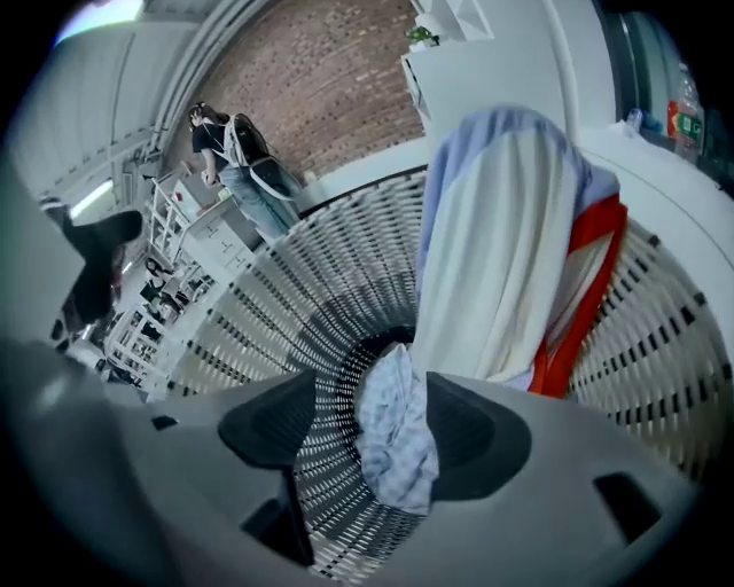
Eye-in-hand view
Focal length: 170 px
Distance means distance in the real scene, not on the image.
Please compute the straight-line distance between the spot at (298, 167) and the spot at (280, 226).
0.90 meters
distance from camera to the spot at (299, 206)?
Somewhere near 2.06 meters.
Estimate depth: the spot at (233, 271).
I'd say 1.32 meters.
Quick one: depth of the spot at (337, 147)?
Roughly 1.47 meters from the viewpoint.
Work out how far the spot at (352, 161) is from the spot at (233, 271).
Looks like 1.59 meters.
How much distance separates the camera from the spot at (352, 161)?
It's 1.55 meters away.
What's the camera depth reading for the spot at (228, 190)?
Roughly 1.26 meters.
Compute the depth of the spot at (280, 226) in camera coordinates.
I'd estimate 1.39 meters.
